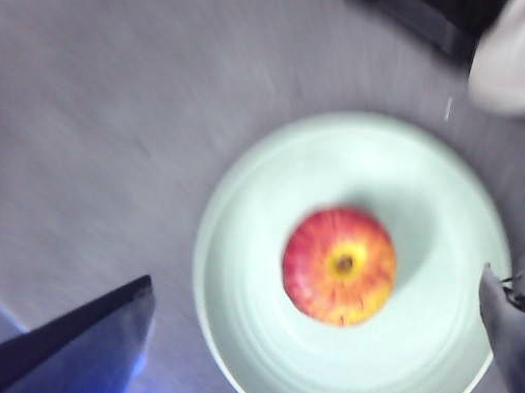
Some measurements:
Please report the distance between the lens and the apple. (Unit: cm) Round it. Say it as you would aloud.

Twenty-six centimetres.

is the apple thinner than 10 centimetres across
Write 1 for yes and 0 for no.

1

Quick check: how far is the green plate seen at 398,369 from the apple seen at 338,262? (Unit: cm) Round it. Say it as you would aloud.

Ten centimetres.

depth from camera for the green plate
(Unit: cm) Round it. Say it as you would aloud.

Thirty-one centimetres.

